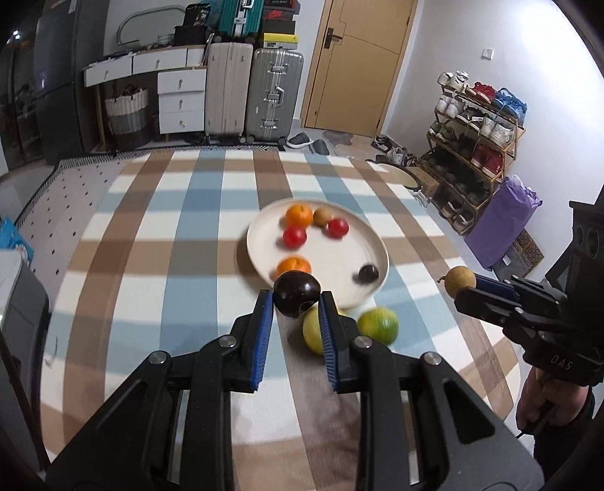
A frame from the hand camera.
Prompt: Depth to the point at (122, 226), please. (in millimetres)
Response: 295 millimetres.

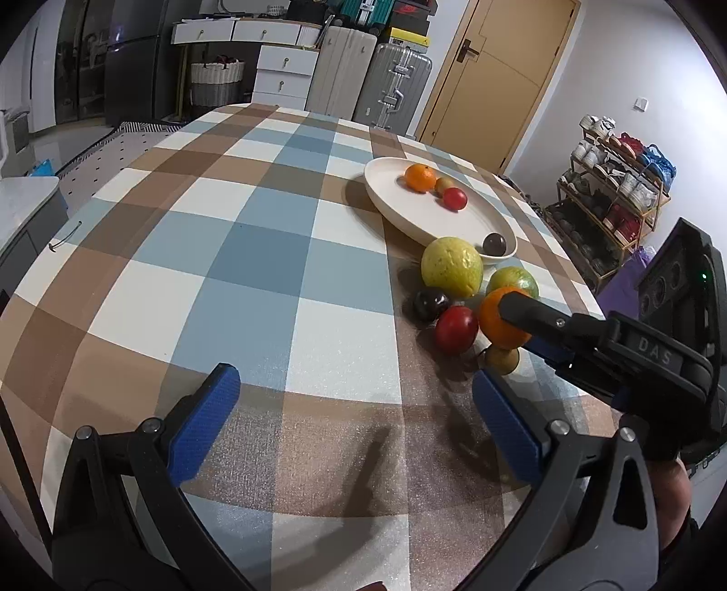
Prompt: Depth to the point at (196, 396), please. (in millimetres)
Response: 82 millimetres.

